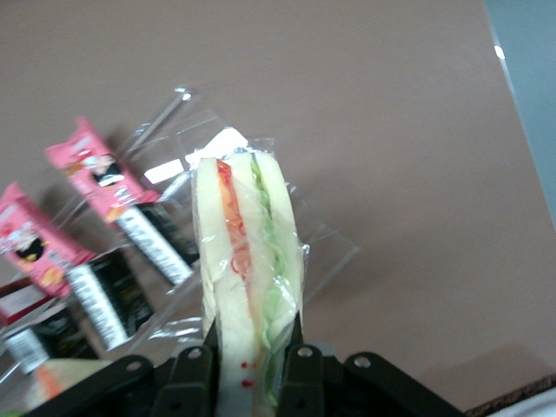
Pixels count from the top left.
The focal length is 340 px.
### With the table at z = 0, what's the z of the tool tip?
26.6 cm

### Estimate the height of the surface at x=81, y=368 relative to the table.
16.7 cm

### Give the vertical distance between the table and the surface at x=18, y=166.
0.0 cm

